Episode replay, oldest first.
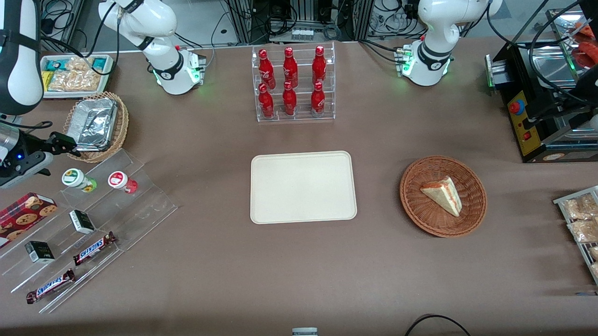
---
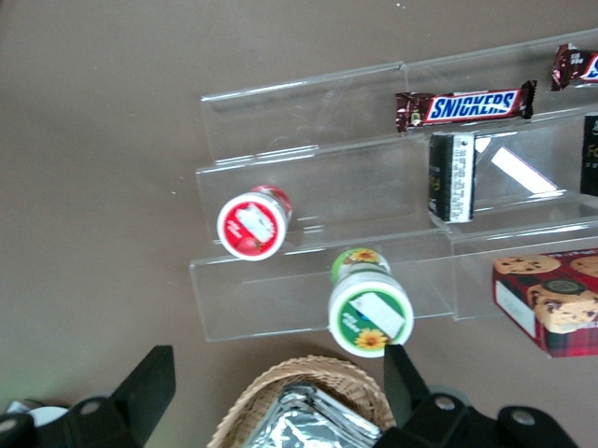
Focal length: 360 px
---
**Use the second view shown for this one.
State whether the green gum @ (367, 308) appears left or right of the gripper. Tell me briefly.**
My answer: right.

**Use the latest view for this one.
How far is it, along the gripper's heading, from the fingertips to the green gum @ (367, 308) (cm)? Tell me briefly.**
7.7 centimetres in the pointing direction.

